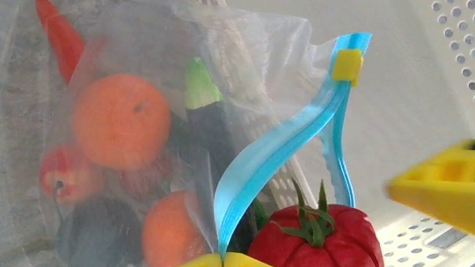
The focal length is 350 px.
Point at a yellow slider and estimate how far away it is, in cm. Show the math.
Pixel: (347, 64)
Edges: (343, 81), (352, 50)
Apparent size = sqrt((352 - 343)^2 + (81 - 50)^2) = 32 px
Real size ≈ 1.3 cm
Distance from the camera = focal length * real size / apparent size = 350 * 1.3 / 32 = 14.2 cm
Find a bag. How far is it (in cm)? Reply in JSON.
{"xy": [0, 108], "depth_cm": 26.5}
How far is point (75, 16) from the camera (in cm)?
28.6
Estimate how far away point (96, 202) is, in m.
0.241
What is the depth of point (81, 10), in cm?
28.8
